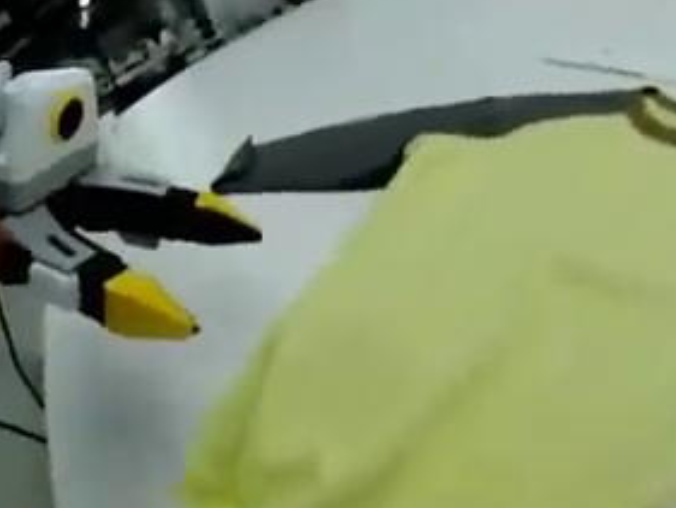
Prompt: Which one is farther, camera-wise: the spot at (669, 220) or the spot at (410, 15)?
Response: The spot at (410, 15).

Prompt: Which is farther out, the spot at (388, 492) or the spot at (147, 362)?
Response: The spot at (147, 362).

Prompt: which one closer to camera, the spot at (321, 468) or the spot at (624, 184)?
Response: The spot at (321, 468).

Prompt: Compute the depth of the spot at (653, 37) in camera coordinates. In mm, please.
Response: About 431 mm.

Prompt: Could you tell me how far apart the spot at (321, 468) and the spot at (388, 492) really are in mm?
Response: About 33 mm.

